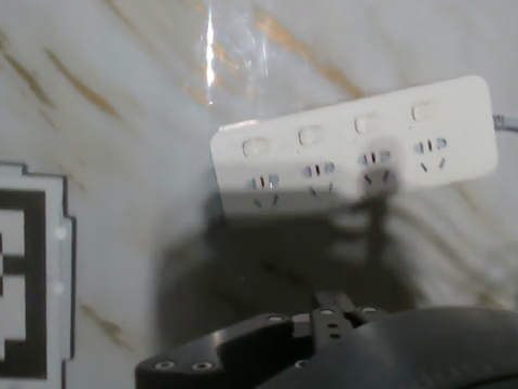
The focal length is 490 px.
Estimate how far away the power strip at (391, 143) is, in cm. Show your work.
Actual span ≈ 20.8 cm
Edges: (217, 179), (494, 123)
Span in the image = sqrt((494 - 217)^2 + (179 - 123)^2) = 283 px
Distance = focal length * actual span / span in the image = 490 * 20.8 / 283 = 36.0 cm
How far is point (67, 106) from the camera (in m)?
0.374
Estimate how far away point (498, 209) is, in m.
0.399
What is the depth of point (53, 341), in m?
0.394
